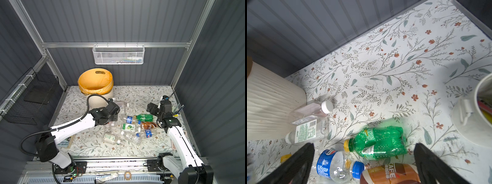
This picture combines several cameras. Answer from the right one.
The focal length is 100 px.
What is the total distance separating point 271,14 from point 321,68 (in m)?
0.240

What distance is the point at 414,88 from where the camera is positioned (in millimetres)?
293

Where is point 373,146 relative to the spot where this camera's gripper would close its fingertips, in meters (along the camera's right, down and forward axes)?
(0.011, 0.065, 0.138)

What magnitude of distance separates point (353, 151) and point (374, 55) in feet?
1.003

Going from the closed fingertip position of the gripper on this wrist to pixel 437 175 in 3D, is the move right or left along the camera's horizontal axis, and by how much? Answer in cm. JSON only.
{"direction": "right", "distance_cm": 5.1}

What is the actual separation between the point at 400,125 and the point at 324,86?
33.3cm

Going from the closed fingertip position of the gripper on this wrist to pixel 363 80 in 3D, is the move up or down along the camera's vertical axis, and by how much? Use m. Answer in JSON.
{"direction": "up", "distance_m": 0.090}

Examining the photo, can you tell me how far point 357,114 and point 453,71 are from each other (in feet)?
0.943

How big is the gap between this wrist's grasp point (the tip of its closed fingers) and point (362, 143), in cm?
18.0

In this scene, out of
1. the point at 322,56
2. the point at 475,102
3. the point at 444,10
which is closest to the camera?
the point at 475,102

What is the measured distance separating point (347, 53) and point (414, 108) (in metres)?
0.344

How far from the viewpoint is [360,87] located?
0.362 m

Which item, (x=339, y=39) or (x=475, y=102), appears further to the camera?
(x=339, y=39)

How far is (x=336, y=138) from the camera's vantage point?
1.072ft

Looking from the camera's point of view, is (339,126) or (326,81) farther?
(326,81)

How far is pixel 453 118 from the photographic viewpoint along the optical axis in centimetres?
23.4

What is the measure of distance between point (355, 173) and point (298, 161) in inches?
7.96

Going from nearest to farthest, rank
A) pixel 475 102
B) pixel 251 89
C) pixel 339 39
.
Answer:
pixel 475 102, pixel 251 89, pixel 339 39

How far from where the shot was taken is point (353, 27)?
0.451 meters

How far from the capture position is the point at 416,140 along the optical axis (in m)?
0.250

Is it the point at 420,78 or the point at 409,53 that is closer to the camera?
the point at 420,78

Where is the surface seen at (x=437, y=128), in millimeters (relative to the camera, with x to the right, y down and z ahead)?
(154, 77, 243)

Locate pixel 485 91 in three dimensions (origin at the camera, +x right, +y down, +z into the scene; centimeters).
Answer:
(21.8, 0.0, 20.3)

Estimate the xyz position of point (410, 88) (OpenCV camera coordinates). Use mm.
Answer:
(116, -11, 297)

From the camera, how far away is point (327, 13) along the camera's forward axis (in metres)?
0.385

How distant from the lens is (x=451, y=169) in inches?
2.75

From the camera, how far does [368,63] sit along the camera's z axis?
0.388m
